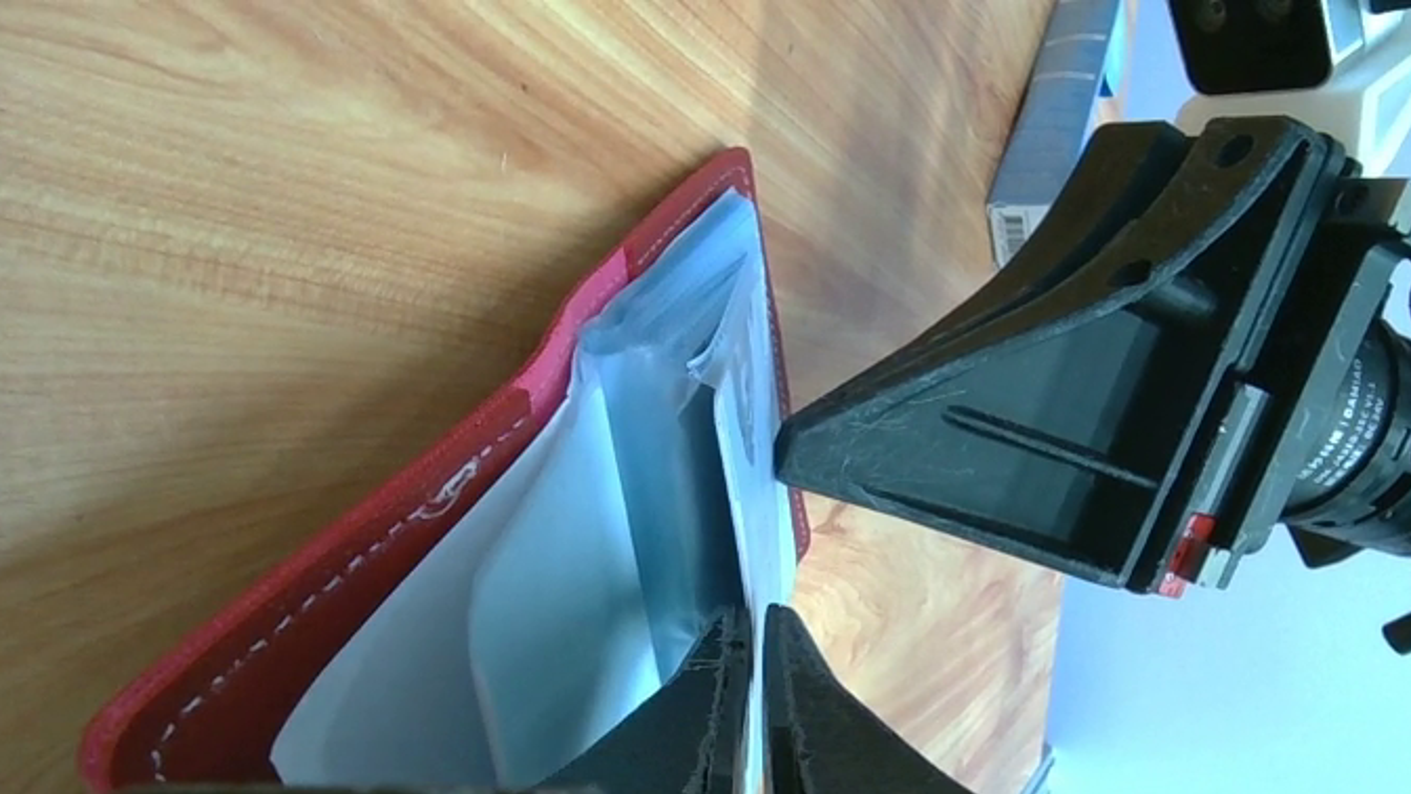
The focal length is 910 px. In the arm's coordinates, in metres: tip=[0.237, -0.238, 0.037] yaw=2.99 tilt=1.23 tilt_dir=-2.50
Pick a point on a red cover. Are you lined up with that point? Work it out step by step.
Red cover: at (381, 547)
Spot straight below the gripper: (592, 596)
Offset right in the picture ~ -0.054 m
Offset up in the picture ~ 0.019 m
Picture right, in the arm's axes = (cos(yaw), sin(yaw)) = (cos(2.99), sin(2.99)) = (-0.989, 0.151)
Picture up, in the arm's axes = (-sin(yaw), cos(yaw)) = (-0.151, -0.989)
Move = offset right * picture right + offset up * picture up = -0.054 * (-0.989, 0.151) + 0.019 * (-0.151, -0.989) = (0.051, -0.027) m
New position = tip + move = (0.237, -0.238) + (0.051, -0.027) = (0.288, -0.265) m
Distance to move = sqrt(0.051**2 + (-0.027)**2) = 0.058 m
Lined up (within 0.02 m)? 0.058 >= 0.02, so no
